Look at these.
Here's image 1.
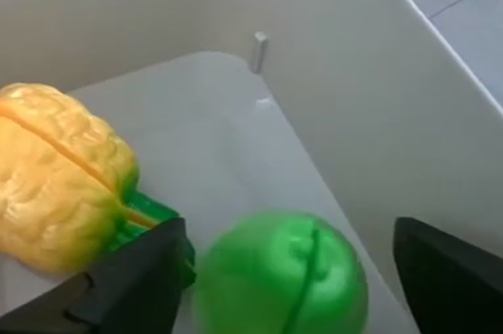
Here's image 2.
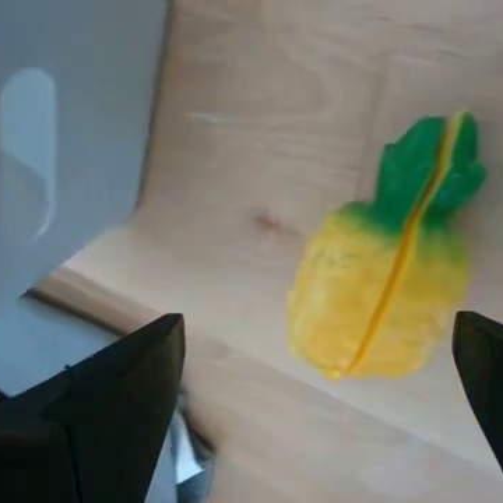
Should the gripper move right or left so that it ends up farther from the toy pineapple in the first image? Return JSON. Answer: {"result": "right"}
